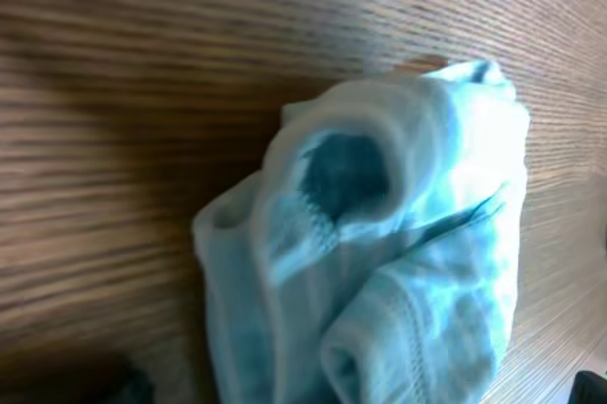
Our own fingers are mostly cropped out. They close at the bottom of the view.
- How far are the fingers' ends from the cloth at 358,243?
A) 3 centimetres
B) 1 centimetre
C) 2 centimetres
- A
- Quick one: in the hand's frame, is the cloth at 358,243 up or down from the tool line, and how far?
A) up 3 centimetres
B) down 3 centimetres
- A
